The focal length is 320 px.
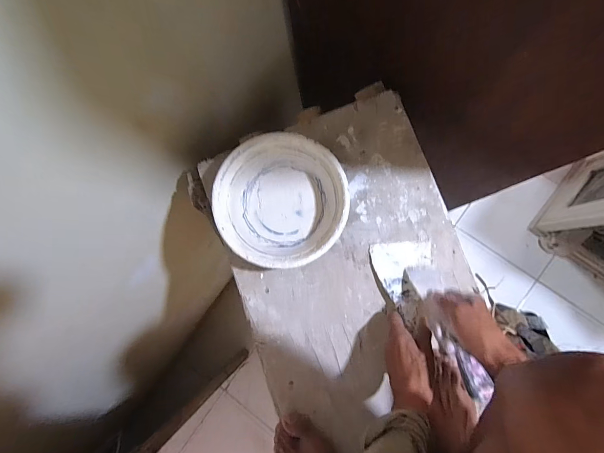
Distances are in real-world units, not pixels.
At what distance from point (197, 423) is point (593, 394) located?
5.308ft

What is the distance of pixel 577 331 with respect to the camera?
131.3 centimetres

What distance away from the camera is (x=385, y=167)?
1.753ft

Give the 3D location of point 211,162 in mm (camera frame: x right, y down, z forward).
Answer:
(-156, -110, 553)

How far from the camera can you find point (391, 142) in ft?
1.783

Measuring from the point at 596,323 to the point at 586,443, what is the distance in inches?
63.36

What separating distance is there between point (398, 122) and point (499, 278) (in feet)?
3.654

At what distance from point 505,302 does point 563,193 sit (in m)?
0.503

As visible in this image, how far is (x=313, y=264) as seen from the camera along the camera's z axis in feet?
1.737

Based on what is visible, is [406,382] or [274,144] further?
[274,144]

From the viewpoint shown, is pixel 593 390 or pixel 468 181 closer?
pixel 593 390

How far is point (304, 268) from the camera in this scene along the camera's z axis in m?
0.530

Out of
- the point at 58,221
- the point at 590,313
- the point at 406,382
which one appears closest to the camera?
the point at 406,382

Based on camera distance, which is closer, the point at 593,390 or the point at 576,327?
the point at 593,390

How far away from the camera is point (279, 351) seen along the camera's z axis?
0.523 m

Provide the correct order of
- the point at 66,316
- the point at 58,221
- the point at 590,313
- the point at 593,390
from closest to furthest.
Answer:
the point at 593,390 → the point at 58,221 → the point at 66,316 → the point at 590,313

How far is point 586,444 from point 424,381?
282 millimetres

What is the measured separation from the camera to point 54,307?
572 mm

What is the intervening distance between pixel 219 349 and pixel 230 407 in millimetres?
254

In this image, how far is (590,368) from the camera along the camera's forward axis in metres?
0.166

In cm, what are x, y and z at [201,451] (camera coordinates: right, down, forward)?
(-43.8, 98.6, 141.2)

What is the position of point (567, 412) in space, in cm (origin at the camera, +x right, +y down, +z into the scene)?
(12.5, 8.7, 15.2)

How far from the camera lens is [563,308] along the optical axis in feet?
4.345
